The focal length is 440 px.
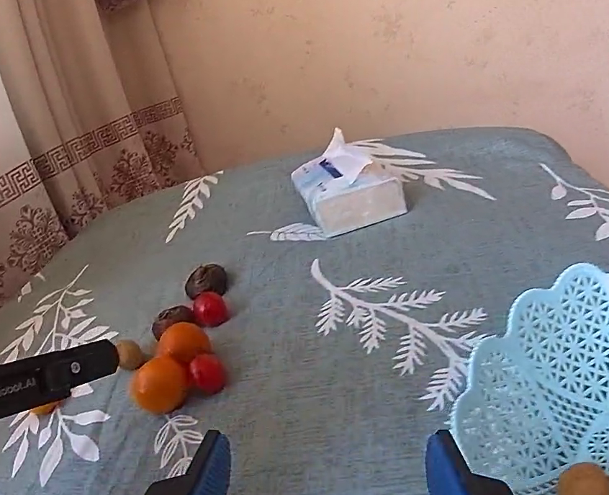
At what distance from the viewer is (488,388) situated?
18.1 cm

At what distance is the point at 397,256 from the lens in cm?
38.1

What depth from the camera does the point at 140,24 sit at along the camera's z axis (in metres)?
1.09

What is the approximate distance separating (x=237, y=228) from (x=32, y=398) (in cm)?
39.6

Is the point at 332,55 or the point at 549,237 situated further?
the point at 332,55

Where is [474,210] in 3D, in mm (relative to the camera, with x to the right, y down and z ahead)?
(167, -41, 418)

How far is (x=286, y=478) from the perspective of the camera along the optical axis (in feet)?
0.70

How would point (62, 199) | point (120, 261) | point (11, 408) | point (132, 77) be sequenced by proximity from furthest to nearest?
point (132, 77)
point (62, 199)
point (120, 261)
point (11, 408)

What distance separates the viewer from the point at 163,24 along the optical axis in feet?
3.77

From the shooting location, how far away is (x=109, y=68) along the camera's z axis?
0.86 meters

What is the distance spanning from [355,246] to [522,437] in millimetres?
261

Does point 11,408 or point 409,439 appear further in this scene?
point 409,439

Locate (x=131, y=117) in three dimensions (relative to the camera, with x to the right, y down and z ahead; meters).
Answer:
(-0.381, -0.301, 0.909)

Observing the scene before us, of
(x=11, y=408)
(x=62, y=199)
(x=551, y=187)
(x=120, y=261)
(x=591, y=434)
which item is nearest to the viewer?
(x=11, y=408)

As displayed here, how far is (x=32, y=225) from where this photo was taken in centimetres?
68.3

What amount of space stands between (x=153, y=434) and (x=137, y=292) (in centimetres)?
22.5

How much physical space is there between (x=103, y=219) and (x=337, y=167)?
1.486ft

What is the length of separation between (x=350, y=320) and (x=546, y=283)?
0.15 metres

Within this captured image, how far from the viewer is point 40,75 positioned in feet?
2.27

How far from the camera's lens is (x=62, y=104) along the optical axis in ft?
2.45

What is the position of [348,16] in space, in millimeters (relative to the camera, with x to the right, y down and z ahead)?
(108, -635, 1085)

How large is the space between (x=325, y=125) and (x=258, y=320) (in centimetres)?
96.5
